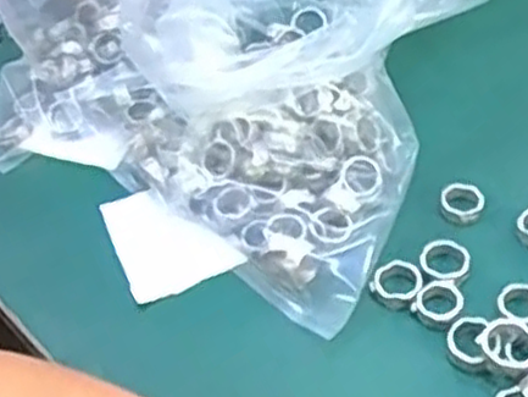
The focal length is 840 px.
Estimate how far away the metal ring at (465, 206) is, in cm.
41.3
